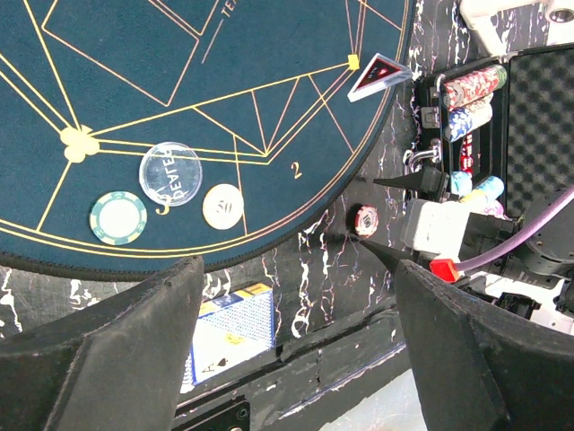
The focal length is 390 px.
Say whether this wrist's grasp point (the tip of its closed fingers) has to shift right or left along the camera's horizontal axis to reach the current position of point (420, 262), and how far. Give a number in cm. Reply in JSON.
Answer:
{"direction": "right", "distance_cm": 10.9}

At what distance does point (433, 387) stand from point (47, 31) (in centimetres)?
28.3

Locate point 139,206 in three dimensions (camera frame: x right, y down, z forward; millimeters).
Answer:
(-111, -6, 296)

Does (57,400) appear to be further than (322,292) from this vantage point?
No

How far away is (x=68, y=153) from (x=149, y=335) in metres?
0.21

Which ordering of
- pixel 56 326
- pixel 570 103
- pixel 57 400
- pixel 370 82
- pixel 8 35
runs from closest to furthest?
pixel 57 400, pixel 56 326, pixel 8 35, pixel 370 82, pixel 570 103

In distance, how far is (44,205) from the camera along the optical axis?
258 millimetres

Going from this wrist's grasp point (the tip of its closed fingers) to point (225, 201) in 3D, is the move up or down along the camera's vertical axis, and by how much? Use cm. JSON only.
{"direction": "up", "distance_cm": 3.1}

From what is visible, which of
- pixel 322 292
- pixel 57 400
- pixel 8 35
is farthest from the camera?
pixel 322 292

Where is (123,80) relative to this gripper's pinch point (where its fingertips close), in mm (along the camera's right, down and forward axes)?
(-118, -114, 127)

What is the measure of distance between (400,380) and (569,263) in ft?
1.39

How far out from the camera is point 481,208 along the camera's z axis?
62.1cm

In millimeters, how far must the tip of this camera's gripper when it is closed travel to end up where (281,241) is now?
251

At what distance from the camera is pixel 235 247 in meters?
0.36

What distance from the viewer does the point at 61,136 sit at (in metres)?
0.26

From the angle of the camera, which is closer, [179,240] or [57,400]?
[57,400]

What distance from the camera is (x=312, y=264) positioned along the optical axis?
1.461 feet

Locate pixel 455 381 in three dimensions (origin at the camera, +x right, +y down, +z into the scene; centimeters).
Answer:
(4.0, 3.9, 9.0)

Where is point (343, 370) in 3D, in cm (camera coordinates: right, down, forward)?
(7.9, 21.3, 52.8)

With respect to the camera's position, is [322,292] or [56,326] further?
[322,292]

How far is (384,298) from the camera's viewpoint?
562 mm

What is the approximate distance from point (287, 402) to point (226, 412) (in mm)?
92

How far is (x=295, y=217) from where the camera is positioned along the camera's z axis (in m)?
0.41

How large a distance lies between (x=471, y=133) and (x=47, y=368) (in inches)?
26.14

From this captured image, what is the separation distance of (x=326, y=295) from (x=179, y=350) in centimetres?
36.2

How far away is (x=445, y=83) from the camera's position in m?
0.51

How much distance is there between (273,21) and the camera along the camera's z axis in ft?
1.15
